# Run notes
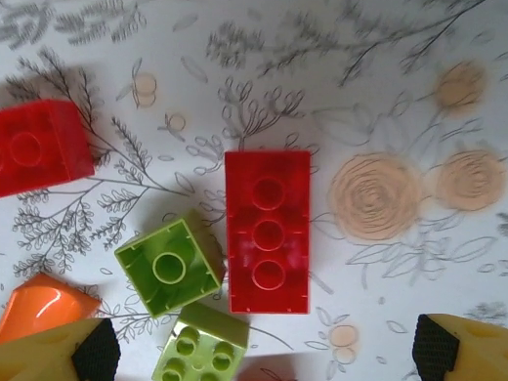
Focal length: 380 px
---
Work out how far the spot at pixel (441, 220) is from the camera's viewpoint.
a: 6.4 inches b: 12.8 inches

a: 6.4 inches

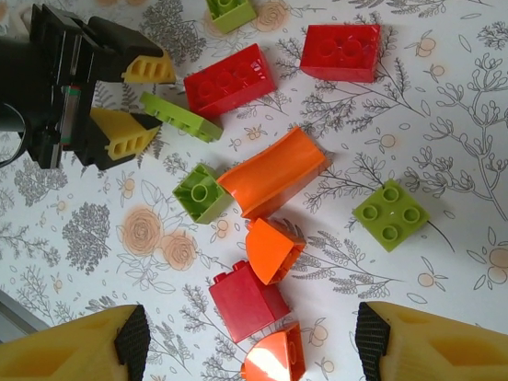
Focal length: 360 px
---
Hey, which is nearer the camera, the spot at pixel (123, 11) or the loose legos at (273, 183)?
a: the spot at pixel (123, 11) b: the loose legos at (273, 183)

b: the loose legos at (273, 183)

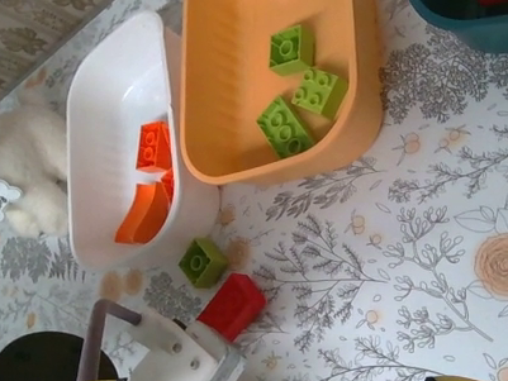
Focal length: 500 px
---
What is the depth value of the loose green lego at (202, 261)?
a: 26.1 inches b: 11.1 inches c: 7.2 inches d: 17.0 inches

d: 17.0 inches

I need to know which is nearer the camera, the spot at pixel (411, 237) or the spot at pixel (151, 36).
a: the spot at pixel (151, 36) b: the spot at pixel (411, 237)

b: the spot at pixel (411, 237)

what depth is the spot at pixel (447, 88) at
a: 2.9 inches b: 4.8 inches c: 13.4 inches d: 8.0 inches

c: 13.4 inches

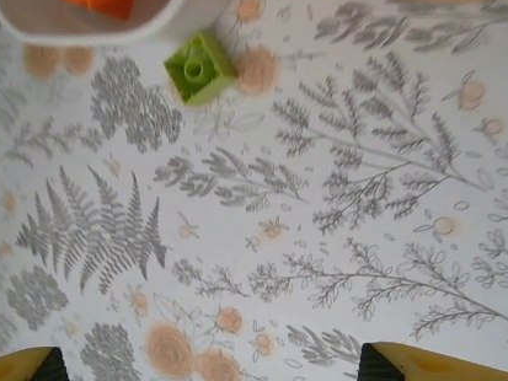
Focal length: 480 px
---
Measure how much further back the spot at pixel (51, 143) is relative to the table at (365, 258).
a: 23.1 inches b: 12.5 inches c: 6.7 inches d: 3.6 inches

d: 3.6 inches

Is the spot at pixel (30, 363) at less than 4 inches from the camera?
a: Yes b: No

a: Yes

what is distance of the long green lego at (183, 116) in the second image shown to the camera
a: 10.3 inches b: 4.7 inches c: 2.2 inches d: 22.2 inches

a: 10.3 inches

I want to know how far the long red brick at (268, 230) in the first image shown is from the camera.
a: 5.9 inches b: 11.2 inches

a: 5.9 inches

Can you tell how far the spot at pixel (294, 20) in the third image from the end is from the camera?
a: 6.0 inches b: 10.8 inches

b: 10.8 inches

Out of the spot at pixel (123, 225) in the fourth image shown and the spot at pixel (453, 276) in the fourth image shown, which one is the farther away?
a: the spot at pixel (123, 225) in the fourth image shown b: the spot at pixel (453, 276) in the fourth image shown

a: the spot at pixel (123, 225) in the fourth image shown

